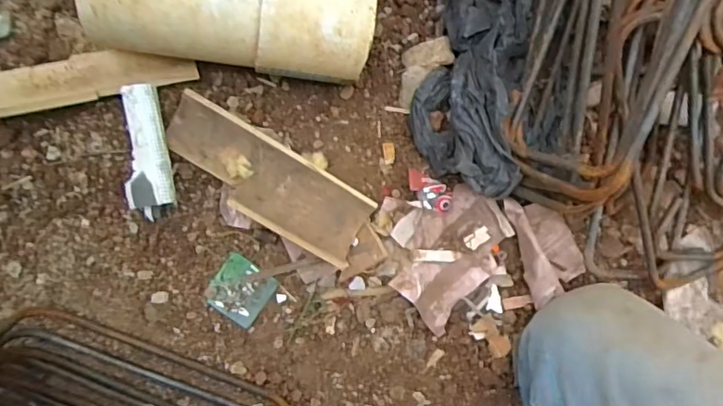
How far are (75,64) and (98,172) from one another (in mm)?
90

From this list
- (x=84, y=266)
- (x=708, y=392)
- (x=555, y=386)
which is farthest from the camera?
(x=84, y=266)

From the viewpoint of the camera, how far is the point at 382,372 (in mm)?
481

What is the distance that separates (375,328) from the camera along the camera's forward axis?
478mm

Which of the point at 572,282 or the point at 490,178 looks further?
the point at 572,282

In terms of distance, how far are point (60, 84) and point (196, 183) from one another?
0.430 ft

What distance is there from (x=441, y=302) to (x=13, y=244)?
379 millimetres

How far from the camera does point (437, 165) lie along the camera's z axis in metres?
0.478

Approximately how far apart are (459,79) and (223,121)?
206 mm

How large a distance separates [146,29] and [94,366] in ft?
0.955

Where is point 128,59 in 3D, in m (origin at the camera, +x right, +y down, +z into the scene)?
(-0.194, -0.119, 0.431)

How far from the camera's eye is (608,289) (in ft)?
1.429

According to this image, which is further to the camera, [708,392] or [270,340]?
[270,340]

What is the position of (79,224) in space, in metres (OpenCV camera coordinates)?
(-0.244, 0.019, 0.449)

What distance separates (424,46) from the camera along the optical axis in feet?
1.569

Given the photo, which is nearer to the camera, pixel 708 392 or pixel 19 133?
pixel 708 392

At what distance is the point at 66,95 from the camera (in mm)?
418

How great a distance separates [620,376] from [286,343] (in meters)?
0.273

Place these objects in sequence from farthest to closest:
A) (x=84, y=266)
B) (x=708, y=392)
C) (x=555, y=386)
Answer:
(x=84, y=266) > (x=555, y=386) > (x=708, y=392)

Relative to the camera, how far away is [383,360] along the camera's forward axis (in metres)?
0.481

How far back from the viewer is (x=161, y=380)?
18.39 inches

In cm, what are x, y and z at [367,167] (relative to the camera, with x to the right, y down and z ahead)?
(0.6, -3.4, 48.8)

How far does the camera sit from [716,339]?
487mm
